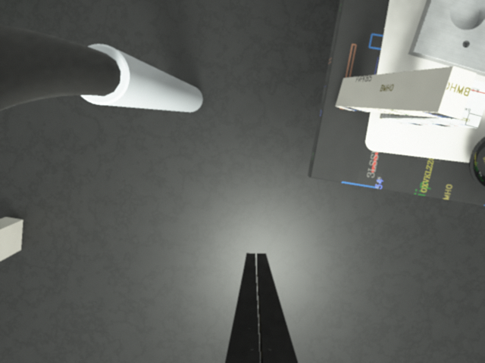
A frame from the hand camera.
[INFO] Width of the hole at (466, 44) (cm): 1
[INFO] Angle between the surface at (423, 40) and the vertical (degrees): 90
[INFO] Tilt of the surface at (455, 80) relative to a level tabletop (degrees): 12
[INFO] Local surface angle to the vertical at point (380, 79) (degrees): 12
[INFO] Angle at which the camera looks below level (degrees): 81
